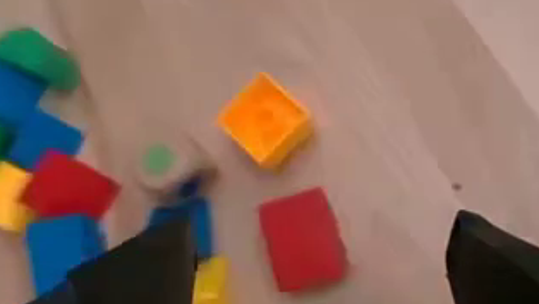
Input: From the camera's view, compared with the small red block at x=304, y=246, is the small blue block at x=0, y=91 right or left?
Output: left
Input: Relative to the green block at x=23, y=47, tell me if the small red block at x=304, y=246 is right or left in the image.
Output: right
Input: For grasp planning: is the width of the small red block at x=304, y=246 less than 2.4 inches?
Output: Yep
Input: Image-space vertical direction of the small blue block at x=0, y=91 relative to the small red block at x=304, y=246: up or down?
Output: up
